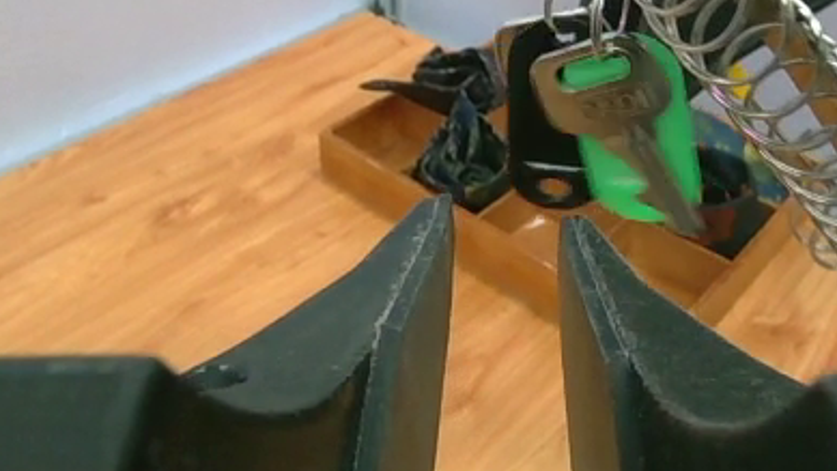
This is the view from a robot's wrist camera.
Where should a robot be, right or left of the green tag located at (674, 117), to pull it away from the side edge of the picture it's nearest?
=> Left.
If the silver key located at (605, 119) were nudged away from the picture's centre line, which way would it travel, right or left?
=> Right.
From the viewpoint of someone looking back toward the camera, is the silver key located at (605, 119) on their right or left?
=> Left.
